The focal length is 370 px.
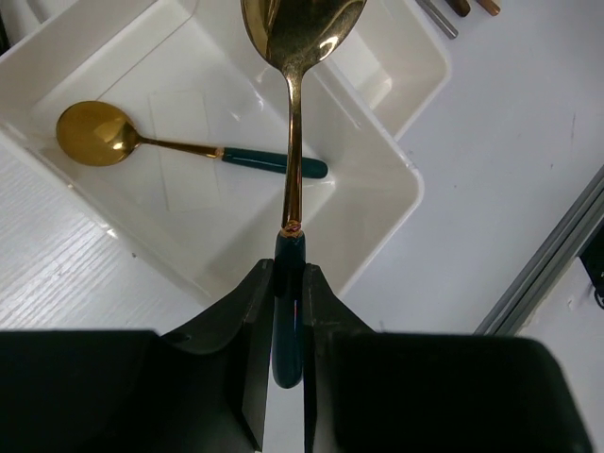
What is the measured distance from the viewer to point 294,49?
107mm

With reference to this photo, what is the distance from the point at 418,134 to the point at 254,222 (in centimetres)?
17.3

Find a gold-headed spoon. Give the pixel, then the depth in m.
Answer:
(294,142), 0.121 m

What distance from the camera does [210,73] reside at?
0.260m

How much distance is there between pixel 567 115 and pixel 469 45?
0.157 metres

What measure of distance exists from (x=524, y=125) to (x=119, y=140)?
1.263 feet

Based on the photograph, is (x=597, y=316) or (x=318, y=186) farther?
(x=597, y=316)

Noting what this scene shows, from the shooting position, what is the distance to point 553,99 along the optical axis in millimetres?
399

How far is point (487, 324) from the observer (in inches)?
15.43

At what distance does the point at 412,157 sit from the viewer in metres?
0.337

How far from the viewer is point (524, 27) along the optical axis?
1.225 ft

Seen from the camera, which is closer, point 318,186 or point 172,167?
point 172,167

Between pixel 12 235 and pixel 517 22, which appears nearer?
pixel 12 235

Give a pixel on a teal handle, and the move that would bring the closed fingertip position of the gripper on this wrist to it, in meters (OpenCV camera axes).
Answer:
[269,161], offset (-0.018, -0.067, 0.125)

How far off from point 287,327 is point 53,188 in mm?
188

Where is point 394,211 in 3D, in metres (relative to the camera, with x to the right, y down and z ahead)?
(0.059, -0.011, 0.235)

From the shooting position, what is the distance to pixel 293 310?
14.2cm

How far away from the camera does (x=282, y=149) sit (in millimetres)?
286

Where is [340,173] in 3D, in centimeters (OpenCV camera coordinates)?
(3.0, -4.5, 29.6)

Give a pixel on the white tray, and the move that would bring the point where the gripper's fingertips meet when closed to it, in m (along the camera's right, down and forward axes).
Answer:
[401, 179], offset (0.070, -0.049, 0.087)
